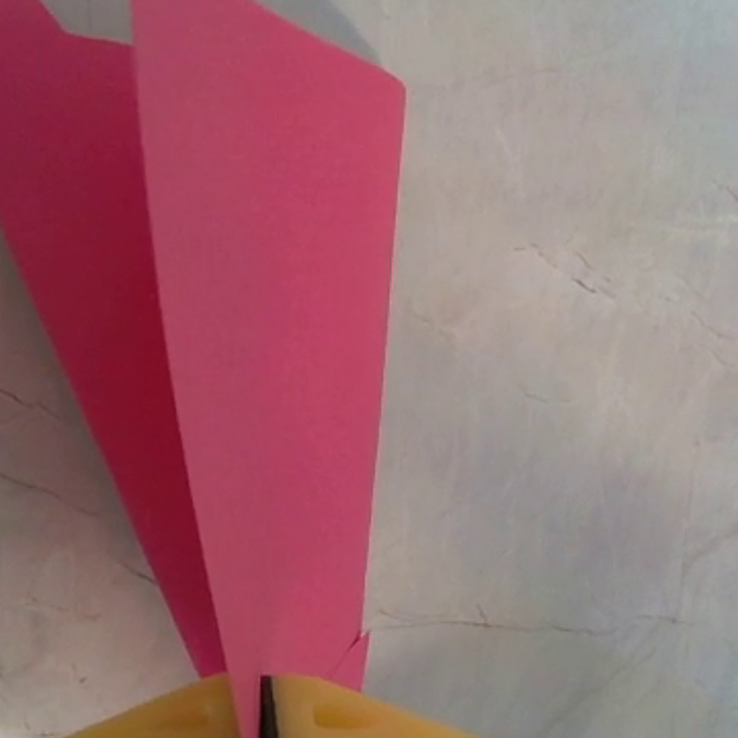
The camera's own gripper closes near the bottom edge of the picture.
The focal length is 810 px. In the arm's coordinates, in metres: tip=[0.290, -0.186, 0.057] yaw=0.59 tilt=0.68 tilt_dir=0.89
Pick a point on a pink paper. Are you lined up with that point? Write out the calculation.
Pink paper: at (42, 99)
Where the gripper would land if lowered vertically: (99, 586)
Error right in the image ≈ -0.004 m
Error up in the image ≈ 0.070 m
Image right, in the arm's axes = (cos(yaw), sin(yaw)) = (cos(0.59), sin(0.59)) = (0.831, 0.556)
Image up, in the arm's axes = (-sin(yaw), cos(yaw)) = (-0.556, 0.831)
Move = error right × image right + error up × image up = -0.004 × (0.831, 0.556) + 0.070 × (-0.556, 0.831) = (-0.042, 0.056) m
Goal = tip + move = (0.290, -0.186) + (-0.042, 0.056) = (0.248, -0.130) m
Distance to move = √((-0.042)² + 0.056²) = 0.070 m
Lined up (within 0.02 m)? 0.070 ≥ 0.02, so no
